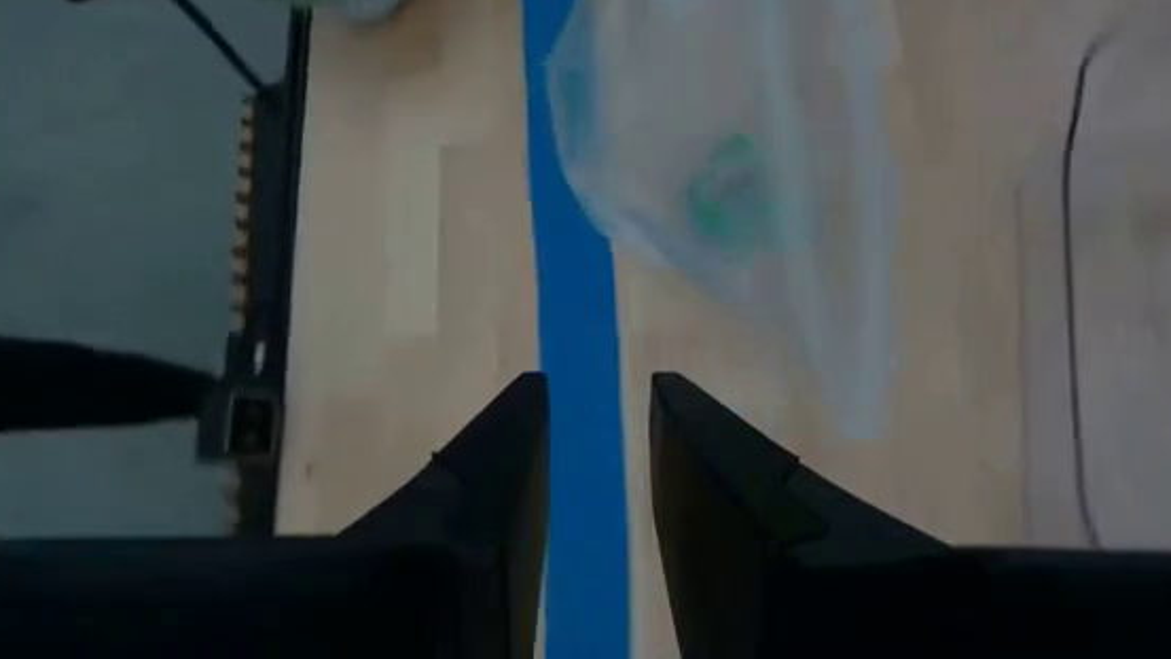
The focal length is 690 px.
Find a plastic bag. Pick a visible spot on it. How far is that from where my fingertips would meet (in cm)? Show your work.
Where the fingertips would meet: at (588, 397), depth ≈ 10.9 cm
Plastic bag: at (721, 54), depth ≈ 44.7 cm
Forward = object depth - fingertip depth = 44.7 - 10.9 = 33.8 cm
Right of the fingertips ≈ 12.0 cm
Down from the fingertips ≈ -16.7 cm
Straight-line distance = sqrt(forward^2 + right^2 + down^2) = sqrt(33.8^2 + 12.0^2 + (-16.7)^2) = 39.6 cm
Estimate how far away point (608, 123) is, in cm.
46.1
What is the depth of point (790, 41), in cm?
43.4
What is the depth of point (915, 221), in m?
0.383
